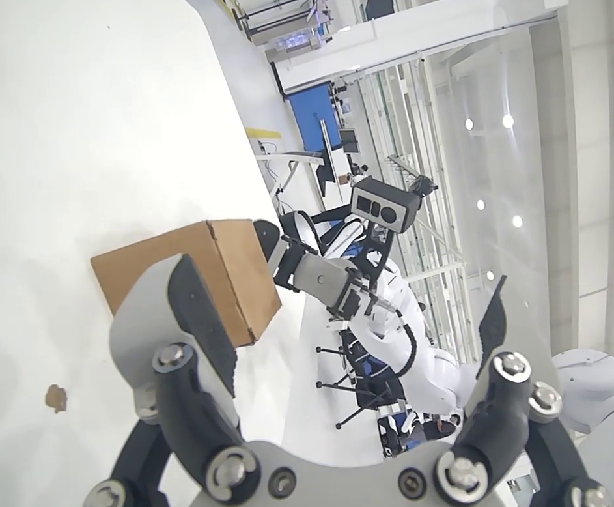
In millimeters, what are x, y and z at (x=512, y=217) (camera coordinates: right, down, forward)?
(3376, -600, 4752)

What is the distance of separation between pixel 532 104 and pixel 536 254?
2324 mm

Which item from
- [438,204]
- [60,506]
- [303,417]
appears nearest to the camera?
[60,506]

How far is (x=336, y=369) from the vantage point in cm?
372.0

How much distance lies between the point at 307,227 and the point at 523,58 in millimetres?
4007

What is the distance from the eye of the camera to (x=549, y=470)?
63 millimetres

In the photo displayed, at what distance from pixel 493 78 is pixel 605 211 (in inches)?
99.21

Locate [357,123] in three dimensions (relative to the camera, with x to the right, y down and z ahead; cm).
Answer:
(99.6, -256.0, 608.6)

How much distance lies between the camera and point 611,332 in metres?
3.99

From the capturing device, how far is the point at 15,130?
182 millimetres

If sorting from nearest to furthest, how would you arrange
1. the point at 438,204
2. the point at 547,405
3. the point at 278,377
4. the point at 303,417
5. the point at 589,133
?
the point at 547,405
the point at 278,377
the point at 303,417
the point at 589,133
the point at 438,204

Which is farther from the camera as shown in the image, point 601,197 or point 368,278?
point 601,197

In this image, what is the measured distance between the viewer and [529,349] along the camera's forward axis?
3.01 inches

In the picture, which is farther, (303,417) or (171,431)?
(303,417)

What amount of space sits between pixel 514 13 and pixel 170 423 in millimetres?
5255

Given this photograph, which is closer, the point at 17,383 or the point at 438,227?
the point at 17,383

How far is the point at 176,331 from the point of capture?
0.08 m

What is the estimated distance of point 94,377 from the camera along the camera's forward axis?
0.598ft

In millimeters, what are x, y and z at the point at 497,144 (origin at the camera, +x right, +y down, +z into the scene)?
(3054, -1782, 4688)

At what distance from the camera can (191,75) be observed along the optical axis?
1.524 feet

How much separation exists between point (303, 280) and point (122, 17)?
0.32 metres

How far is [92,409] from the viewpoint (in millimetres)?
174

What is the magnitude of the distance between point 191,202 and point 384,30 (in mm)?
5119
